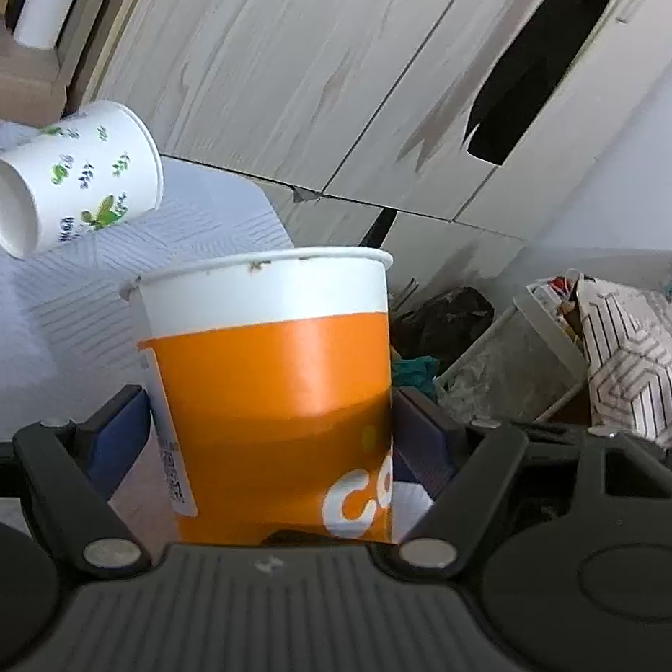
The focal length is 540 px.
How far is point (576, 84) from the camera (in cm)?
87.4
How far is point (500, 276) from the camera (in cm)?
133.3
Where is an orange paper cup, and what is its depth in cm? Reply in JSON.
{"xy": [265, 359], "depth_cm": 11.5}
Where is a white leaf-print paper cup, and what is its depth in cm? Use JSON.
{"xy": [89, 173], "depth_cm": 24.7}
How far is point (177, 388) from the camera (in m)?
0.122
